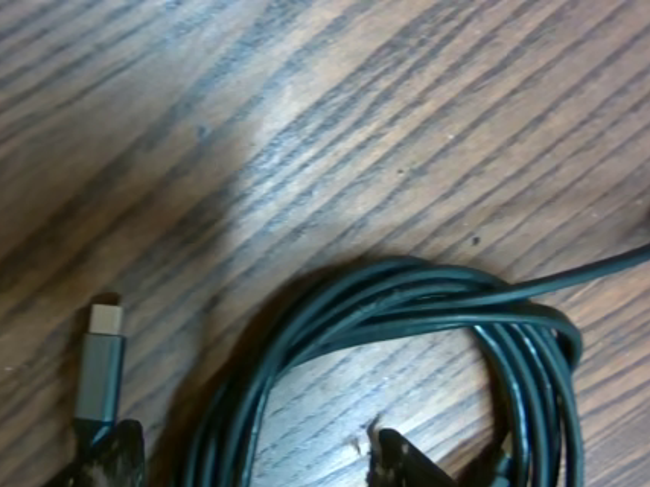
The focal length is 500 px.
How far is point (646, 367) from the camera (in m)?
0.166
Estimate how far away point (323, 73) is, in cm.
12.3
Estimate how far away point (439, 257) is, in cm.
14.1
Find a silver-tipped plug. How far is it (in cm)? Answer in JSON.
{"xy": [101, 358], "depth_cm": 12.6}
